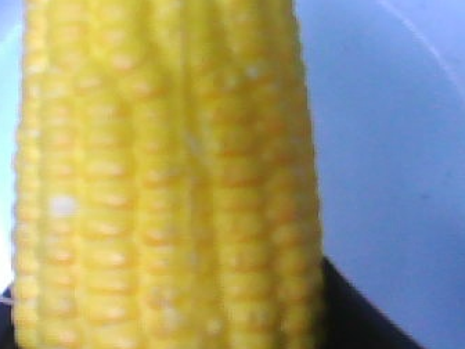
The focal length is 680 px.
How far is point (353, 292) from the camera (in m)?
0.093
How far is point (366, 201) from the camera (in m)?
0.184
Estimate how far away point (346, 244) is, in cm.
18.2
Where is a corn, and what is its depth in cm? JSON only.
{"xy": [169, 125], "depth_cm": 8.4}
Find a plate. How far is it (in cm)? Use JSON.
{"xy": [433, 140], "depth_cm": 18.1}
